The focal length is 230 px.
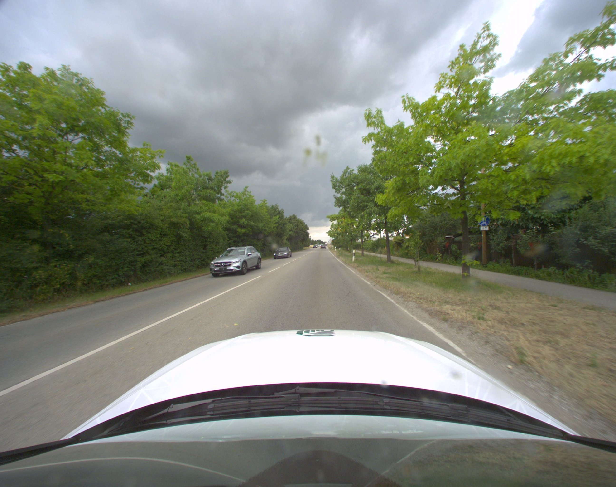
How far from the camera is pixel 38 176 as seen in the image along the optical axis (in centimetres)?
852

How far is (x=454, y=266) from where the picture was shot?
1497 centimetres

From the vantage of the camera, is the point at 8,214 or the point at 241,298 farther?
the point at 8,214

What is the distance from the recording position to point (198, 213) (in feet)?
53.7

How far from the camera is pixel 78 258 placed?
30.8ft

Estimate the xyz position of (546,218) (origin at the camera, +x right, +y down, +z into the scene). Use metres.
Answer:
(12.60, -1.23, 12.41)

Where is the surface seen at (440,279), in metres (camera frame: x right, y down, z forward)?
(4.51, 1.29, 8.09)

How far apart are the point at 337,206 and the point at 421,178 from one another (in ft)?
31.0

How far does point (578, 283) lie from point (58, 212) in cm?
2016

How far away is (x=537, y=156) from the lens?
4855 millimetres

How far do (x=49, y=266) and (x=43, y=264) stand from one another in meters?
0.86

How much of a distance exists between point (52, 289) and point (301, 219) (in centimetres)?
6298

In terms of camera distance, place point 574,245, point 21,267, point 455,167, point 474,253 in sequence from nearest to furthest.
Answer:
point 455,167
point 21,267
point 574,245
point 474,253

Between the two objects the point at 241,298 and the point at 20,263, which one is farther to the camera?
the point at 20,263

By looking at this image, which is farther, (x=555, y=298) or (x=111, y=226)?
(x=111, y=226)

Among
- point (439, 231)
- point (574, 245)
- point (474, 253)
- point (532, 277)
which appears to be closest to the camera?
point (574, 245)

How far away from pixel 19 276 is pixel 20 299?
1092 mm

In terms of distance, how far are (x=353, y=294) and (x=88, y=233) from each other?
10975mm

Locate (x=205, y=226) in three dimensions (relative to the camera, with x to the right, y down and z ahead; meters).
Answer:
(-7.54, -1.13, 16.31)

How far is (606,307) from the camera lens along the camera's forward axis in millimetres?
5128

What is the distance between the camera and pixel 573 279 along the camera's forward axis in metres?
8.59

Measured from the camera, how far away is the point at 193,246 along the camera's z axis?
1662 cm

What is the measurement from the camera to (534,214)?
457 inches
